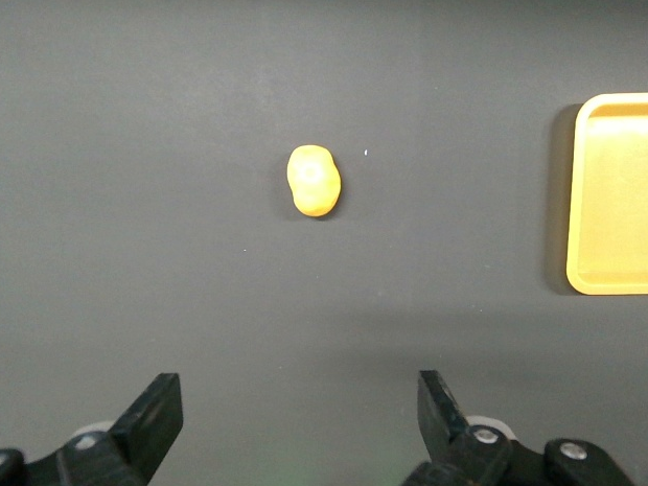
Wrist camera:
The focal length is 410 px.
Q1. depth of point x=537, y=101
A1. 54.3 centimetres

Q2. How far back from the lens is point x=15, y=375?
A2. 62.2 centimetres

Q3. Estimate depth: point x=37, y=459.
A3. 64.0 centimetres

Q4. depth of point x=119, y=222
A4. 58.5 centimetres

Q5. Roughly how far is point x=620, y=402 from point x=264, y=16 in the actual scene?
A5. 75.4 centimetres

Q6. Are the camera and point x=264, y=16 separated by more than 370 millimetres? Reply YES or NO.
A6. YES

